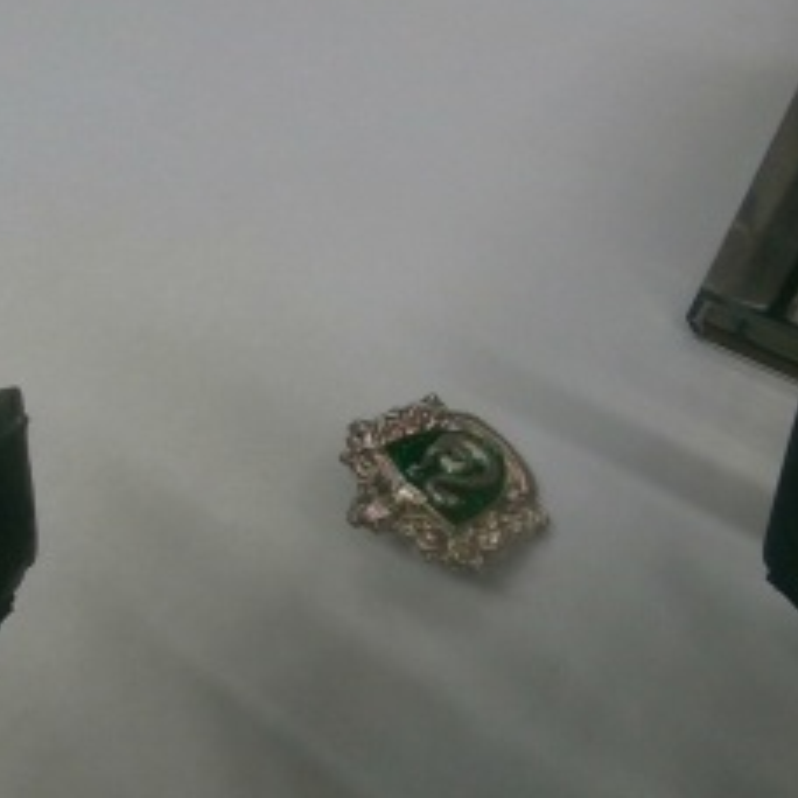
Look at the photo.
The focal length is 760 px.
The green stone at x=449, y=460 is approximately 0.7 in in width.
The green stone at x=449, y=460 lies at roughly 5.4 in from the camera.
